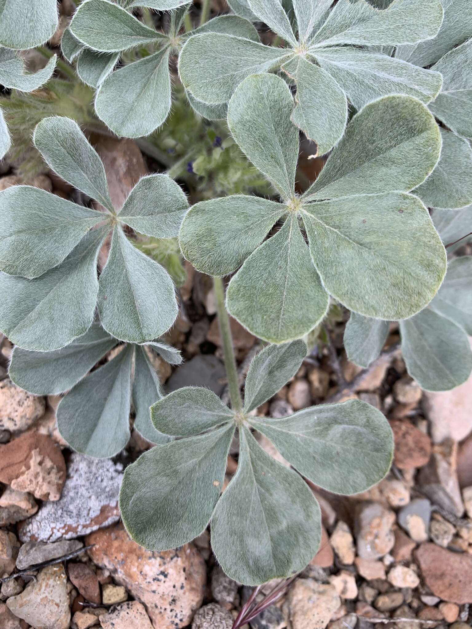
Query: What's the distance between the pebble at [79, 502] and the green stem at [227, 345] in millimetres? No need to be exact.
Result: 57
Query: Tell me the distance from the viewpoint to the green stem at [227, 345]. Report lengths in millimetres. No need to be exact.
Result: 200
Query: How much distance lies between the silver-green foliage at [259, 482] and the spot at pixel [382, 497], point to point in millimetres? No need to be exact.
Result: 64
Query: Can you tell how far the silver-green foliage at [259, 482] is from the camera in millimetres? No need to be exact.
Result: 181
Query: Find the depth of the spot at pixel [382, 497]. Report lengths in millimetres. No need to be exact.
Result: 229
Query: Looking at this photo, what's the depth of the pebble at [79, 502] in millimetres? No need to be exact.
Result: 193
